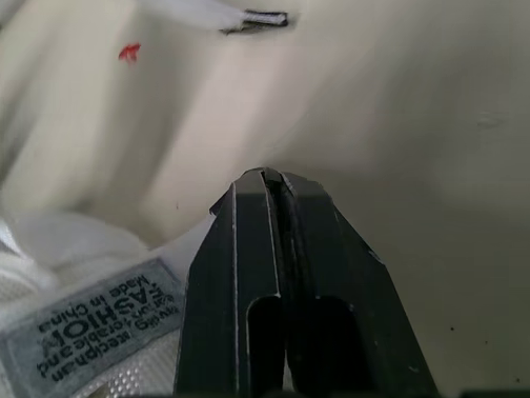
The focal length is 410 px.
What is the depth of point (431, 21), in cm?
10.0
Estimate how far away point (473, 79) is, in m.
0.091
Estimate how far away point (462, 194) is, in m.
0.086
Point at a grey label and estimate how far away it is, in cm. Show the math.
Pixel: (88, 327)
Edges: (9, 381), (179, 281)
Apparent size = √((179 - 9)² + (381 - 281)²) = 197 px
True size ≈ 3.6 cm
Distance from the camera = focal length × true size / apparent size = 410 × 3.6 / 197 = 7.5 cm
